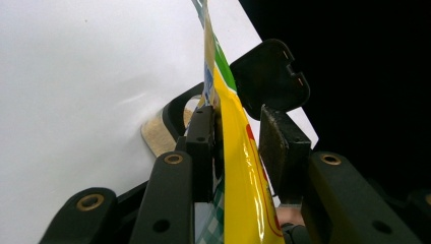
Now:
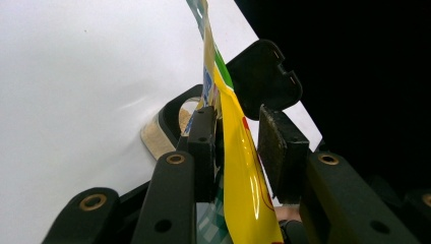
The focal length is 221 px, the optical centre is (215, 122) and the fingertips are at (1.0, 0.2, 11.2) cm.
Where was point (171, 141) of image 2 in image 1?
[174, 139]
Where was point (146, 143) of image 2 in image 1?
[147, 140]
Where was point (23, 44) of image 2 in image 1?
[21, 31]
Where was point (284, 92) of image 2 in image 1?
[291, 93]
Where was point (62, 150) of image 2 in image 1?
[59, 145]
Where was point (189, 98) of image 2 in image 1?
[194, 95]
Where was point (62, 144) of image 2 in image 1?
[59, 139]
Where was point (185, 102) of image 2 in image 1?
[190, 99]
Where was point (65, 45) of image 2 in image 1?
[65, 34]
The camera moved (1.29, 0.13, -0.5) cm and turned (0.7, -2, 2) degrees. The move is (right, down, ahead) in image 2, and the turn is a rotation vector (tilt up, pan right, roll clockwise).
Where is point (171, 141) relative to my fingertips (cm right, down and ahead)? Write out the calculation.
In image 1: (174, 139)
Lens distortion: small
With the camera's turn undone = (174, 139) rotated by (-0.7, 2, -2) degrees = (183, 143)
Shift in x = 183 − 171 = 12 px
Pixels from centre = 183 − 215 = -32 px
Depth = (focal length × move right − pixels from centre × move ahead) / shift = (221 × 1.29 − (-32) × (-0.5)) / 12 = (285.09 − 16) / 12 = 269.09 / 12 = 22.4 cm
Right of the camera = (x − centre x) × depth / focal length = (171 − 215) × 22.4 / 221 = -4.5 cm
Down from the camera = (y − centre y) × depth / focal length = (141 − 122) × 22.4 / 221 = 1.9 cm
Offset = (right, down, depth) − fingertips = (-4.5, 1.9, 22.4) − (1.0, 0.2, 11.2) = (-5.5, 1.7, 11.2) cm
If I closed now, would that point be between the fingertips? no
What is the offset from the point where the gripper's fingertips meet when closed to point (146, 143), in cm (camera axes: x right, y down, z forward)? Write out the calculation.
In image 1: (147, 140)
Lens distortion: small
With the camera's turn undone = (147, 140) rotated by (-0.7, 2, -2) degrees = (156, 145)
Shift in x = 156 − 146 = 10 px
Pixels from centre = 156 − 215 = -59 px
Depth = (focal length × move right − pixels from centre × move ahead) / shift = (221 × 1.29 − (-59) × (-0.5)) / 10 = (285.09 − 29.5) / 10 = 255.59 / 10 = 25.6 cm
Right of the camera = (x − centre x) × depth / focal length = (146 − 215) × 25.6 / 221 = -8.0 cm
Down from the camera = (y − centre y) × depth / focal length = (143 − 122) × 25.6 / 221 = 2.4 cm
Offset = (right, down, depth) − fingertips = (-8.0, 2.4, 25.6) − (1.0, 0.2, 11.2) = (-9.0, 2.2, 14.4) cm
If I closed now, would that point be between the fingertips? no
